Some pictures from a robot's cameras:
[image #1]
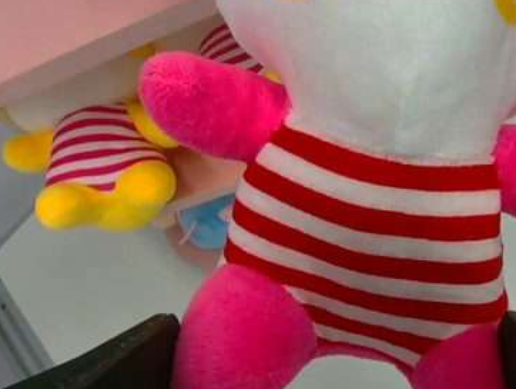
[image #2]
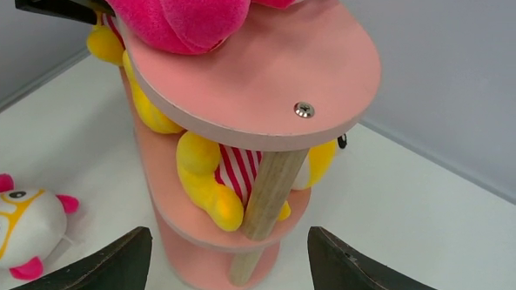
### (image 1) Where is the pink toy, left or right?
Right

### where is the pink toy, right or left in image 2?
Left

